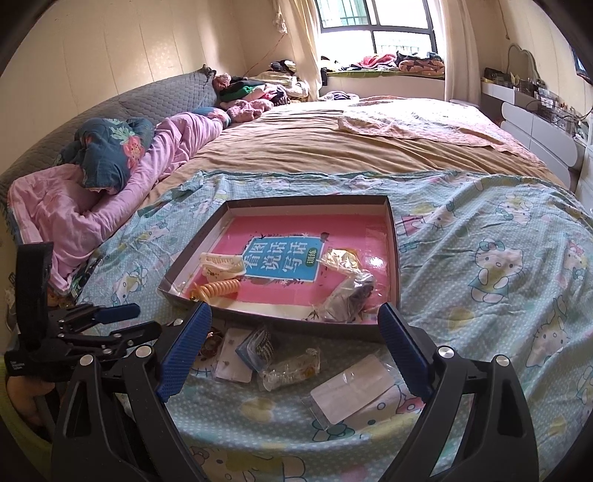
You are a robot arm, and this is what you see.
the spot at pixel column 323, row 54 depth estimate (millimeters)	2223
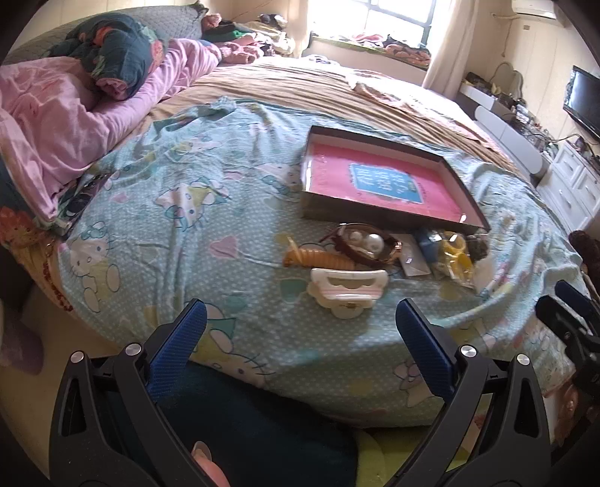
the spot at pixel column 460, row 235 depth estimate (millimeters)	260
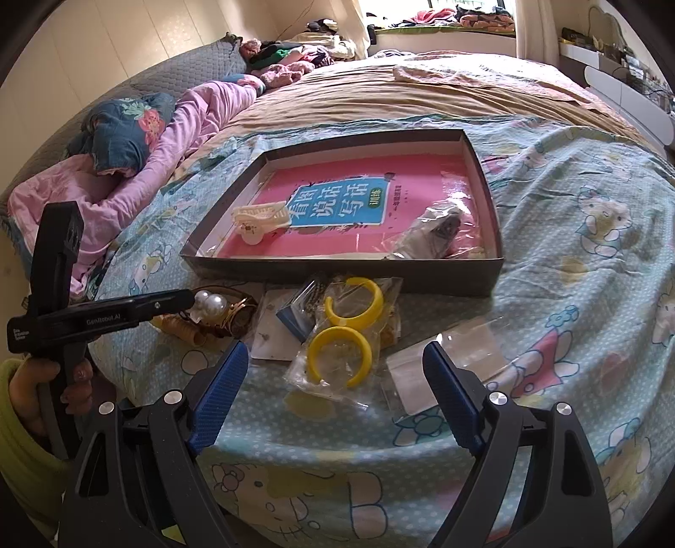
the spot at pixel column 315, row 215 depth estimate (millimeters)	280
